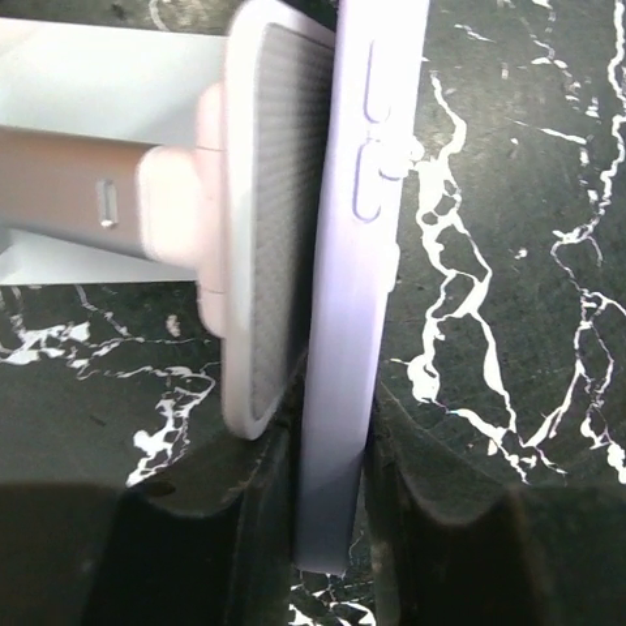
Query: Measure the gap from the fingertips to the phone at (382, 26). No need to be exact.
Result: Approximately 4 inches.
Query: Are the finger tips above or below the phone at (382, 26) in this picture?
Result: Below.
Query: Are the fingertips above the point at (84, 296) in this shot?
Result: No.
